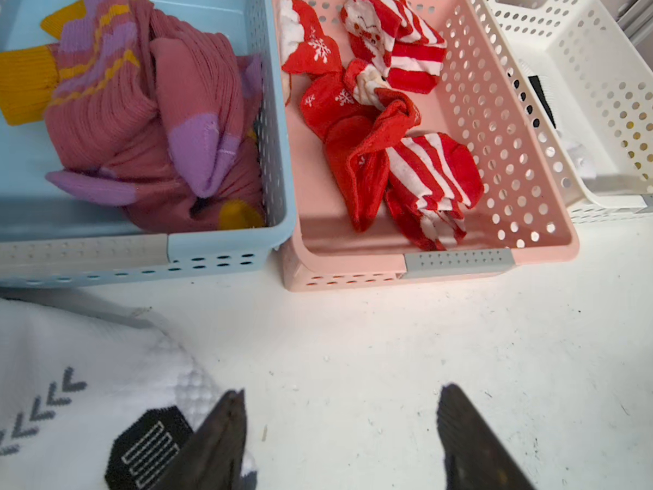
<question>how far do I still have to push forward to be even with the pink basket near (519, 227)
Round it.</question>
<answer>0.20 m</answer>
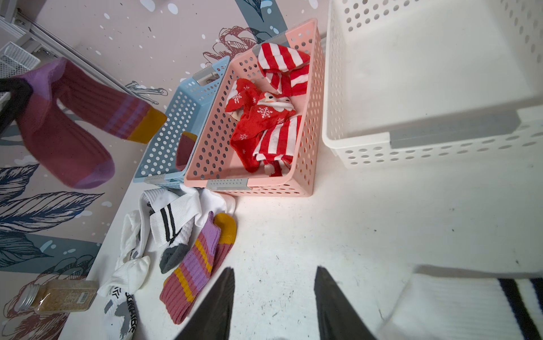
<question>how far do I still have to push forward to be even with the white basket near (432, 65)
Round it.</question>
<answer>0.24 m</answer>
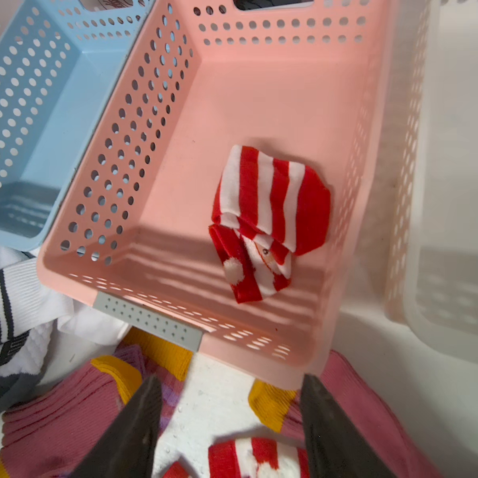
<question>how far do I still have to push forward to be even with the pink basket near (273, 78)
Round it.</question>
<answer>0.27 m</answer>
